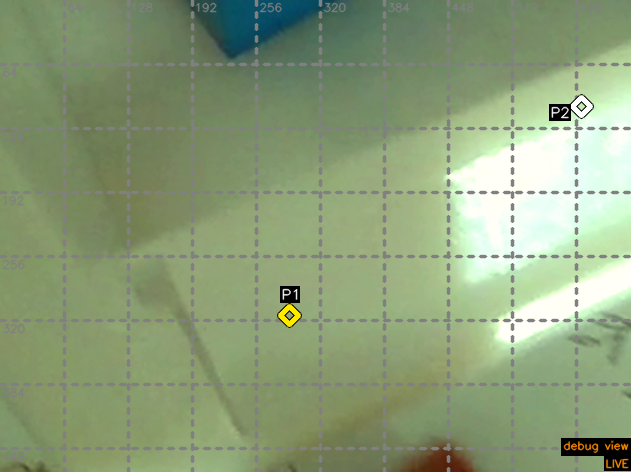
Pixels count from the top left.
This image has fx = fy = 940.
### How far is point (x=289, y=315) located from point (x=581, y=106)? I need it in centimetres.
3.3 cm

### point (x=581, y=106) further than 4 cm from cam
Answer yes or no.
yes

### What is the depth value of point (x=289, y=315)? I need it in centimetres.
8.4 cm

